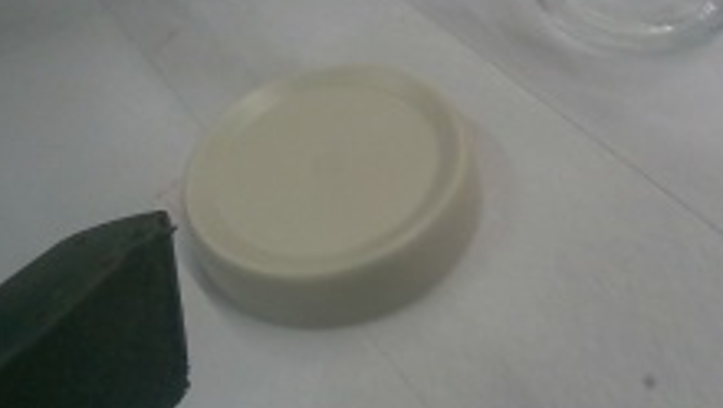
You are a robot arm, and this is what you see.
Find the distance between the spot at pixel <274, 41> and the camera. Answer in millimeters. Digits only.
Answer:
275
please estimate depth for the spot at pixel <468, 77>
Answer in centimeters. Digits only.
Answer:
24.4
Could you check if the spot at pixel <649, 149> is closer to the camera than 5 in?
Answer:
no
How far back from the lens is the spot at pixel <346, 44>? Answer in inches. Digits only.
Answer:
10.5
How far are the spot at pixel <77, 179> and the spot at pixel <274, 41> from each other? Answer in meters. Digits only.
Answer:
0.084
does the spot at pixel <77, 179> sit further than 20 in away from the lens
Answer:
no
